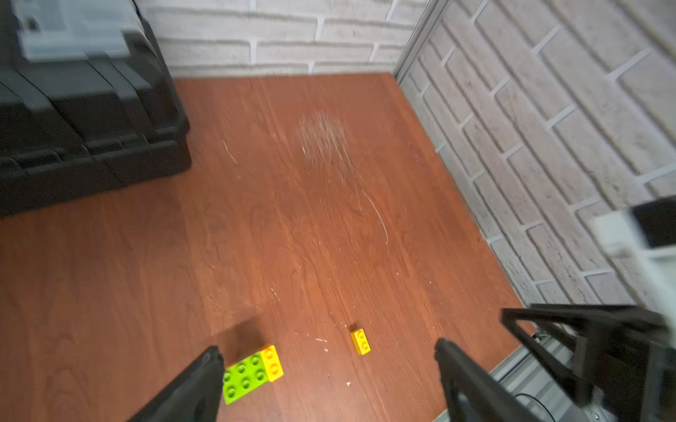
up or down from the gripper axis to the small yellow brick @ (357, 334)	Down.
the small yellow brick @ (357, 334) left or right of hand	Right.
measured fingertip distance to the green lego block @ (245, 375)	26.1 centimetres.
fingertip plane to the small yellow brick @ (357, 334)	19.9 centimetres.
